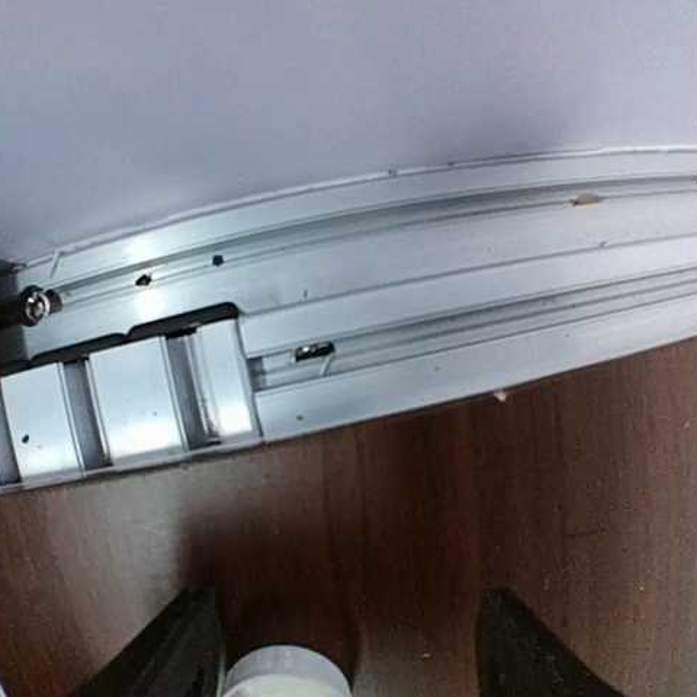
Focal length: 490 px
Is the white cap at pixel x=275, y=671 left or right of the gripper, and by how much?
Answer: Left by 0.015 m.
Need depth of the white cap at pixel x=275, y=671 from the camera.
[1] 0.153 m [2] 0.085 m [3] 0.048 m
Answer: 2
wrist cam: the white cap at pixel x=275, y=671 above or below the jaws' center line, how far
Answer: Down by 0.006 m.
